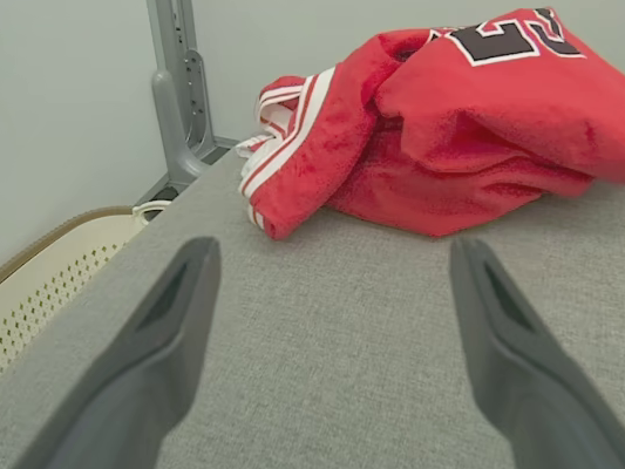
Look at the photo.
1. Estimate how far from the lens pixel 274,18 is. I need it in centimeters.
89.9 cm
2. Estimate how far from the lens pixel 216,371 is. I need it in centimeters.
26.1 cm
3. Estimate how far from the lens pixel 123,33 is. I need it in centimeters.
78.2 cm
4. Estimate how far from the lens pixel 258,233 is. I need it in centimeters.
33.7 cm
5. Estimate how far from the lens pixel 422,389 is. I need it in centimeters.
24.5 cm
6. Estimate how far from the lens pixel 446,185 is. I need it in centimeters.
29.7 cm
